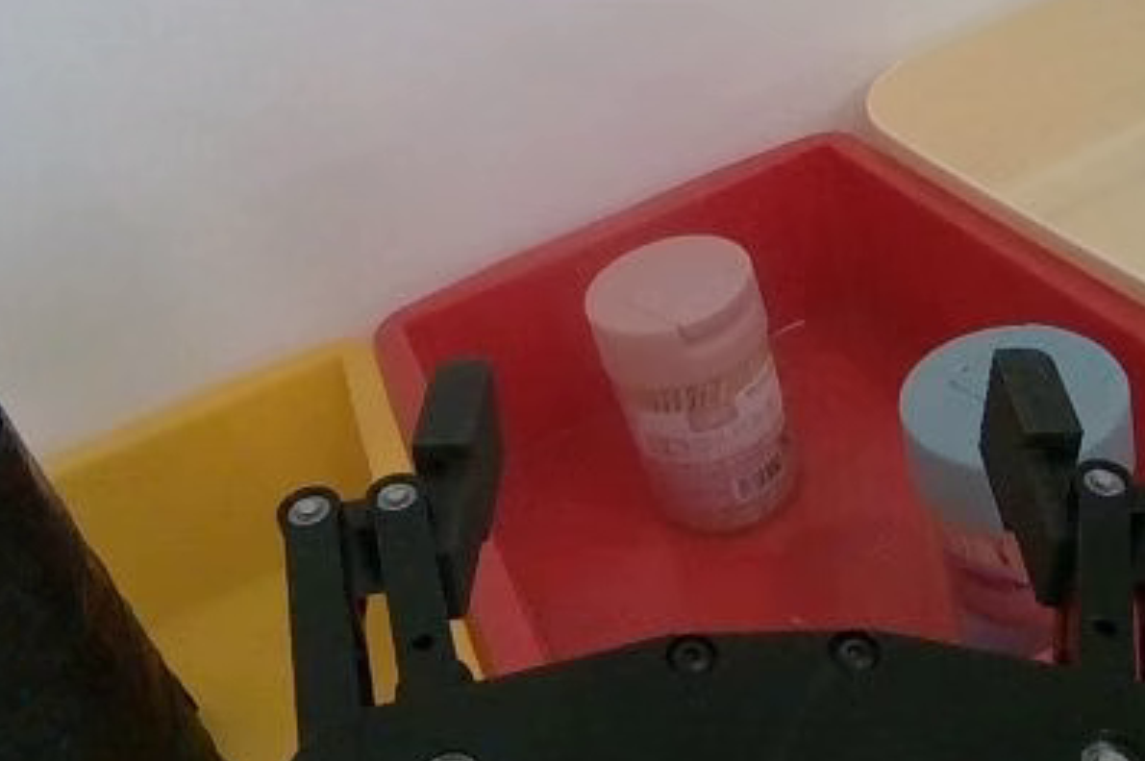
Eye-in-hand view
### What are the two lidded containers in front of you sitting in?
A plastic bin

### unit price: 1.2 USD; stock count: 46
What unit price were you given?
1.2 USD

### Let me know the length of the item at x=693, y=379. I need it in centimetres. No need to be exact.
9

### the depth at the blue-lidded jar at x=944, y=419 (centimetres)? No need to be exact.
26

### Does the item at x=693, y=379 stretch wider than 3 centimeters?
Yes

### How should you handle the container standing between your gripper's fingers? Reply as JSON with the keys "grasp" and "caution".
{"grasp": "close the fingers around the sides of its body", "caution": "keep it upright and avoid popping the lid open"}

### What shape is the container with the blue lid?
It is a cylinder with a round, flat top.

